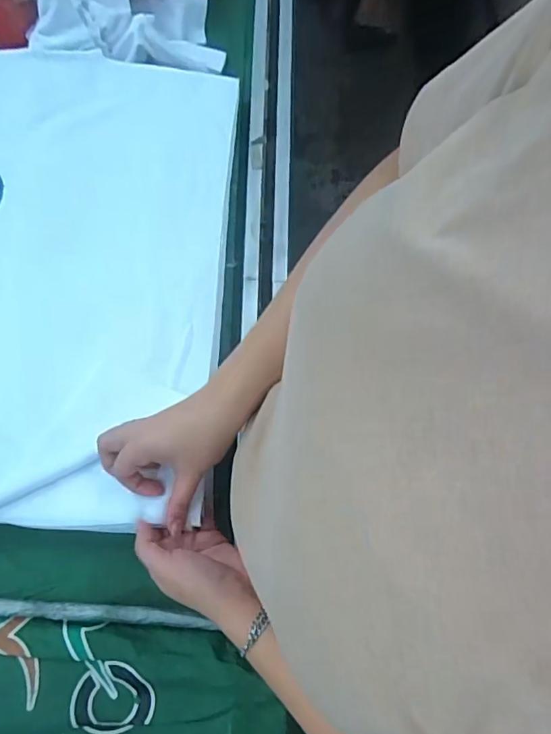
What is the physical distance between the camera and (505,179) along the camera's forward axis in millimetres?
212

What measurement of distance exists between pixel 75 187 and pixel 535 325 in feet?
1.876

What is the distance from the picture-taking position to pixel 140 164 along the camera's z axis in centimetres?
64.4

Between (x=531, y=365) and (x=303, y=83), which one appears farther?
(x=303, y=83)

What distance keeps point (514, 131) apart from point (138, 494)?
1.185 feet

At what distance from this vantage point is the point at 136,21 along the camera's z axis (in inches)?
27.15

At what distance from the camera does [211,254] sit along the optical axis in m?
0.604

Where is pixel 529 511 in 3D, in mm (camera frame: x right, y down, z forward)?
(85, 50, 168)

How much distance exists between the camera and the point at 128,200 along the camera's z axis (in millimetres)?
633

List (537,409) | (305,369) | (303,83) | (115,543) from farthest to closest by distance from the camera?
(303,83) > (115,543) > (305,369) > (537,409)

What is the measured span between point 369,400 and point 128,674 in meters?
0.357

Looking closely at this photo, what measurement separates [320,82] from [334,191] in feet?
1.179

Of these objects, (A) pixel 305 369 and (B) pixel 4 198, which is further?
(B) pixel 4 198

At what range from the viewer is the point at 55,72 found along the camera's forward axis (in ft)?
2.153

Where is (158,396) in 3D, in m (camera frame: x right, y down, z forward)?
(-0.118, 0.034, 0.498)

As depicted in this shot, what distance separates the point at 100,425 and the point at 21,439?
0.074 m

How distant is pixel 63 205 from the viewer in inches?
23.83

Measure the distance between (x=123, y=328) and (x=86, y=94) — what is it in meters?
0.306

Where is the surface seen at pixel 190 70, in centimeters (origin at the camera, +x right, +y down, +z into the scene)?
(-11.0, -35.5, 70.3)

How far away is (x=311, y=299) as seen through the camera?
269 mm

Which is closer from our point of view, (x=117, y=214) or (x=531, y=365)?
(x=531, y=365)

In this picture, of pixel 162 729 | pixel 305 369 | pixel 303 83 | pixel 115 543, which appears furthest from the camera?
pixel 303 83

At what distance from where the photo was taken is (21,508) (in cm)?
42.9
